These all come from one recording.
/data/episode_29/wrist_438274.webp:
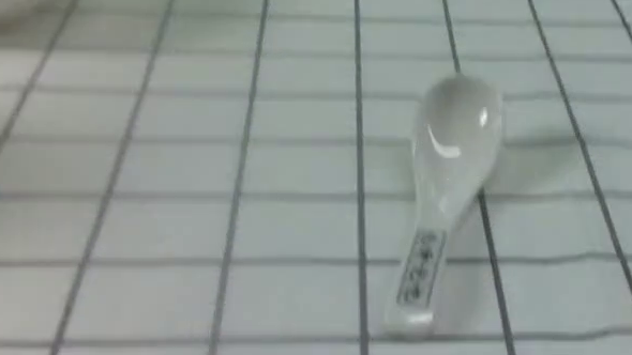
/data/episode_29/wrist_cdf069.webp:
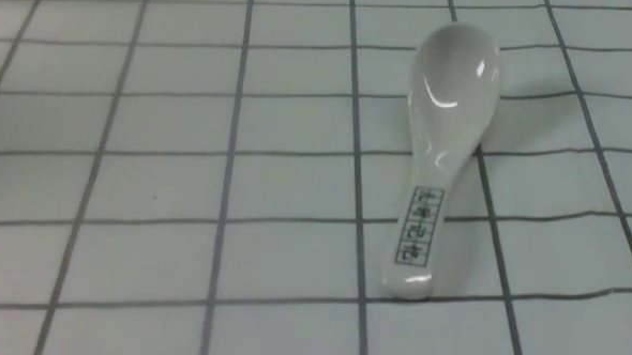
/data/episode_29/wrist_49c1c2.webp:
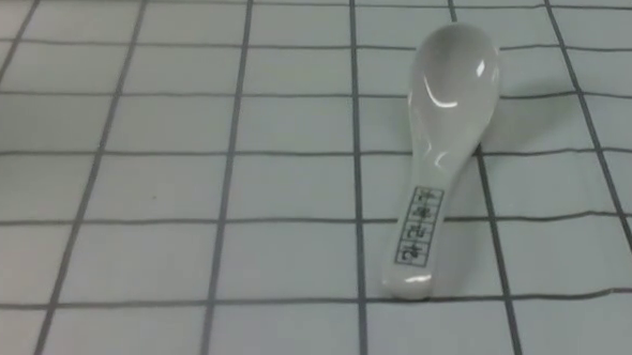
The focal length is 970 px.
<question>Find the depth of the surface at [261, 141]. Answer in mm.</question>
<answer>389</answer>
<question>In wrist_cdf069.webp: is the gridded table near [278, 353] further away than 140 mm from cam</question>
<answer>Yep.</answer>
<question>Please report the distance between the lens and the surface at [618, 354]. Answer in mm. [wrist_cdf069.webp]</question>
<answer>295</answer>
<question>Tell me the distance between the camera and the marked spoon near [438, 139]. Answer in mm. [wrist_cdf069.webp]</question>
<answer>371</answer>
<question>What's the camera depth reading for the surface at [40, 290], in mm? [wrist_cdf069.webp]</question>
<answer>327</answer>
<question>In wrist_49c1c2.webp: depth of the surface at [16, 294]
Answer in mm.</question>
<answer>326</answer>
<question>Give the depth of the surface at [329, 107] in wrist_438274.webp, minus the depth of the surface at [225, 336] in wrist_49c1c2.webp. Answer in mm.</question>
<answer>134</answer>
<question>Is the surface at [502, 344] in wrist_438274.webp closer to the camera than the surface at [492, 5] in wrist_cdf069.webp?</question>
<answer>Yep.</answer>
